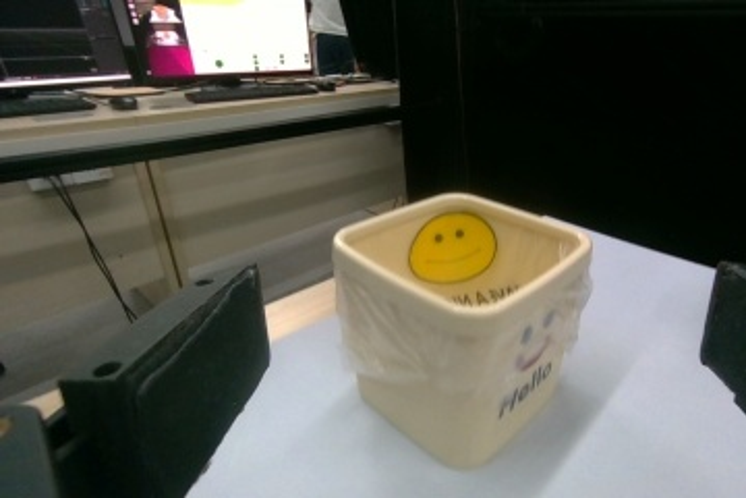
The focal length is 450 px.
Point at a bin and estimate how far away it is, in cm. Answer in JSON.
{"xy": [463, 270], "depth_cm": 43.4}
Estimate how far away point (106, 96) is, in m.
1.402
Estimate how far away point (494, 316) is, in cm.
26.2
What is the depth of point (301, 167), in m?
1.663
